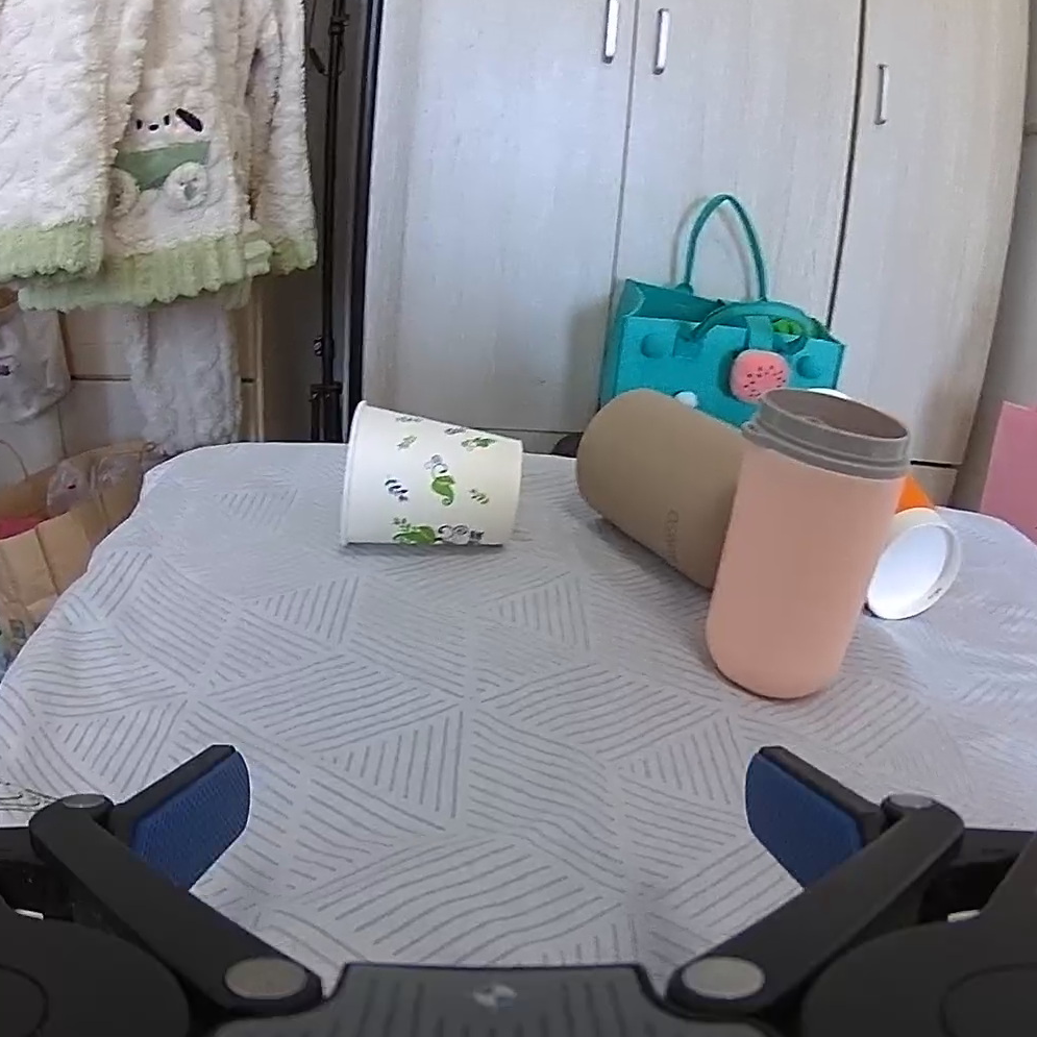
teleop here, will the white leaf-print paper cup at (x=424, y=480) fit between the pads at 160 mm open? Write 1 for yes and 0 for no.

1

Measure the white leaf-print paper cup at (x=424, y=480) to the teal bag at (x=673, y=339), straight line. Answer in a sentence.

The estimated distance from the teal bag at (x=673, y=339) to the white leaf-print paper cup at (x=424, y=480) is 620 mm.

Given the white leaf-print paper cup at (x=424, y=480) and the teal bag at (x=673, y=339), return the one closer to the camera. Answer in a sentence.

Looking at the white leaf-print paper cup at (x=424, y=480) and the teal bag at (x=673, y=339), what sits nearer the lens is the white leaf-print paper cup.

